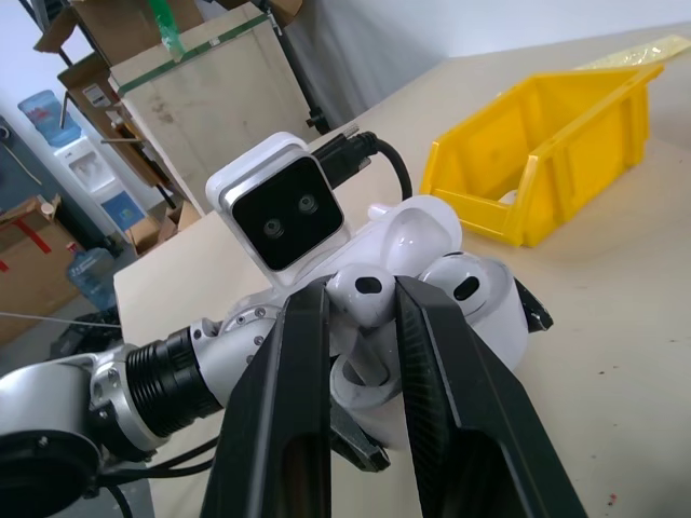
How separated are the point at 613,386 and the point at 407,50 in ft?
3.006

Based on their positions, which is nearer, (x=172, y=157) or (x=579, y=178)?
(x=579, y=178)

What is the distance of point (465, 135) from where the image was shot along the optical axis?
38.7 cm

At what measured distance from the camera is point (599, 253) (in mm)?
296

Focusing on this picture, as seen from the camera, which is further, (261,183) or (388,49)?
(388,49)

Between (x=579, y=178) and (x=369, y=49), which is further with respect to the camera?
(x=369, y=49)

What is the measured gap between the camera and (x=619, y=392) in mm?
217

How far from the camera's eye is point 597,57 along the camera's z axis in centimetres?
56.4

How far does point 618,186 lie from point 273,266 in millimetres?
304

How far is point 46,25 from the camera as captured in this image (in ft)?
3.390

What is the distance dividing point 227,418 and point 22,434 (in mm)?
206

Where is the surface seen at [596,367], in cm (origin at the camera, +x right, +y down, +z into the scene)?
(13.9, 5.9, 23.2)

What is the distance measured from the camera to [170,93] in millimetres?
916

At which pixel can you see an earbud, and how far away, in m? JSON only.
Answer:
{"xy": [464, 287], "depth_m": 0.110}

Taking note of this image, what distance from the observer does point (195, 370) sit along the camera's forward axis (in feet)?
0.762

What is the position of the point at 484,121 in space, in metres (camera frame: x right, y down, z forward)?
(0.131, -0.127, 0.392)

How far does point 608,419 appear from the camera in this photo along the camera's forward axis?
0.209 metres

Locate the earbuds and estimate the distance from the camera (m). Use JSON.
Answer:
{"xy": [363, 294], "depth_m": 0.097}

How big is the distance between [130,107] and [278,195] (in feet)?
2.922
